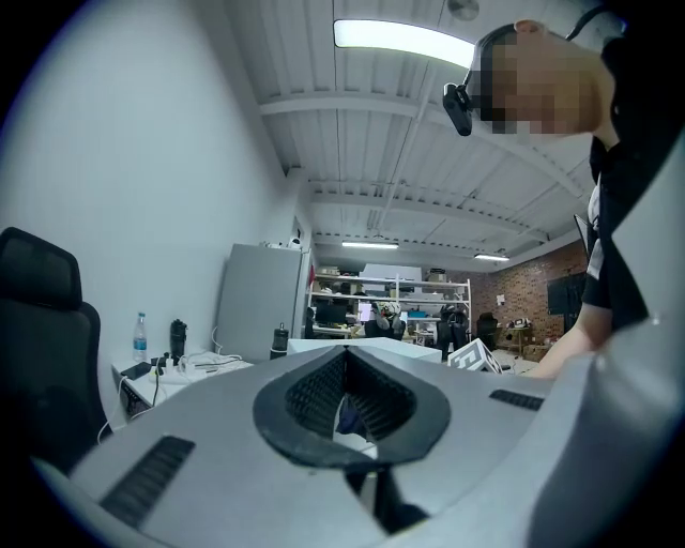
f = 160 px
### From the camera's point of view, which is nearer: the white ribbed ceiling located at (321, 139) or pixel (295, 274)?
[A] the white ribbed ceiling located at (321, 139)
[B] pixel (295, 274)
[B] pixel (295, 274)

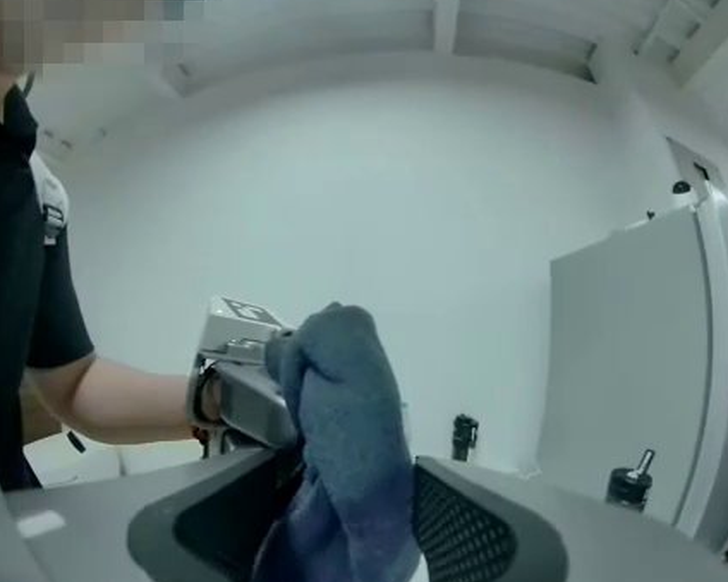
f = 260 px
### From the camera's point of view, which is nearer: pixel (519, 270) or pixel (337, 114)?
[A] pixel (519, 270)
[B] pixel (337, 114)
[A] pixel (519, 270)

